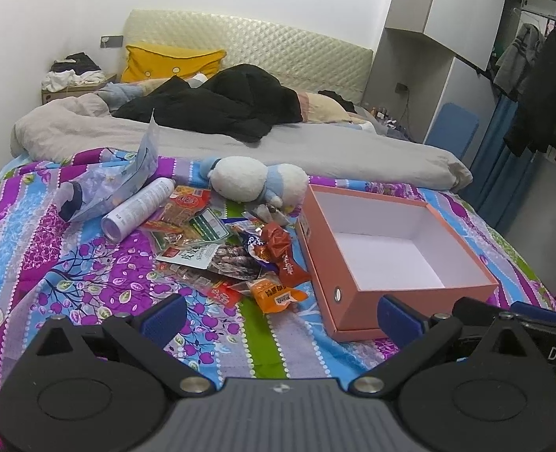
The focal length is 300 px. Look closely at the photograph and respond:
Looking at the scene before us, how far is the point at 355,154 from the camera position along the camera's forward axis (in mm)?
1002

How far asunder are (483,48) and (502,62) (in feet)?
1.988

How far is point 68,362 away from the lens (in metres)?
0.056

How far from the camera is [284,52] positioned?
1.817 meters

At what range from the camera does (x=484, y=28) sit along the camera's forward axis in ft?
4.709

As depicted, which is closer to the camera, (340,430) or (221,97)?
(340,430)

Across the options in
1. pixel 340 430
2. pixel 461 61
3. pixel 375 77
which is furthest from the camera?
pixel 375 77

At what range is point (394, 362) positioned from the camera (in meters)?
0.067

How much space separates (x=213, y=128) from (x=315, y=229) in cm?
55.3

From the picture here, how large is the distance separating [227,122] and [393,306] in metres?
0.907

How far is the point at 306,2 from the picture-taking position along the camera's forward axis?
1677 mm

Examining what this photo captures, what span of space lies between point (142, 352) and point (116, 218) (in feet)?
1.635

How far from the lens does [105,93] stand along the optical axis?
931mm

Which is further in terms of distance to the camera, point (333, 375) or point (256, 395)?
point (333, 375)

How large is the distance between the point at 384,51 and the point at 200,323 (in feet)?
7.755

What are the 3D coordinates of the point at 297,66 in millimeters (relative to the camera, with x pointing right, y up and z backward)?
(137, 1136, -1888)

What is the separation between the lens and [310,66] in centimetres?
190.2

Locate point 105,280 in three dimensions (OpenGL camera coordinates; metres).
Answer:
(-0.281, -0.088, -0.418)

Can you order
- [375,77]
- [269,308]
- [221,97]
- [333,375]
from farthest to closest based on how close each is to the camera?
[375,77]
[221,97]
[269,308]
[333,375]

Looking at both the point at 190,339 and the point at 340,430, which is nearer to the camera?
the point at 340,430

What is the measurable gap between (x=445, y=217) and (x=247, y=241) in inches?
29.04

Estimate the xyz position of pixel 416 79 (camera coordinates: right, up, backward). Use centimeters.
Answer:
(112.9, 120.4, -201.5)

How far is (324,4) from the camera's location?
1.702 metres
